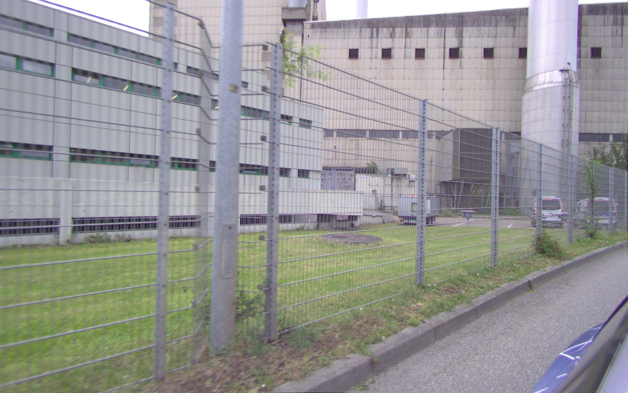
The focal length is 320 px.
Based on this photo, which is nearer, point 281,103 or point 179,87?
point 179,87

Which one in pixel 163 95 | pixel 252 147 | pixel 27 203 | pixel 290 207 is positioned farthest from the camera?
pixel 252 147

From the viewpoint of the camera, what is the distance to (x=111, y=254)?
1016cm

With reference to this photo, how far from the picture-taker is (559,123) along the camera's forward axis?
3924cm

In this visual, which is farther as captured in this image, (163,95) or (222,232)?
(222,232)

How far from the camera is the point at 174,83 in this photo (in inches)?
85.1

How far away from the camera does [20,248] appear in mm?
12101

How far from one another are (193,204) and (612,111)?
58731 mm

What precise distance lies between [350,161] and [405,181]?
359 inches

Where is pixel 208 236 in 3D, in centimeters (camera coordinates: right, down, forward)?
(-516, 215, 1653)

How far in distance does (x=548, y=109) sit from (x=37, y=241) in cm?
4962

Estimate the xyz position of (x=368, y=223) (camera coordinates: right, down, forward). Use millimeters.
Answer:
(4683, 2374, 25853)

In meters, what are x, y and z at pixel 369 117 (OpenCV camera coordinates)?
(0.66, -0.80, 3.57)

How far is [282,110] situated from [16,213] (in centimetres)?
1427

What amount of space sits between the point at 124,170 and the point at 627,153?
62485 mm

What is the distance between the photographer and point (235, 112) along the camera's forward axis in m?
2.54

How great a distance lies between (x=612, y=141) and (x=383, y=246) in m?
55.3

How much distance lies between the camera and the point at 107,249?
467 inches

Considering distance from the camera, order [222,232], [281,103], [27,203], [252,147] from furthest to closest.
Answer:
[252,147]
[222,232]
[27,203]
[281,103]

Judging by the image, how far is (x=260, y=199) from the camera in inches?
742

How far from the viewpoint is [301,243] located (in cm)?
1076

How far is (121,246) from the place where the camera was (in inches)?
496

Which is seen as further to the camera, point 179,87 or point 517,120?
point 517,120
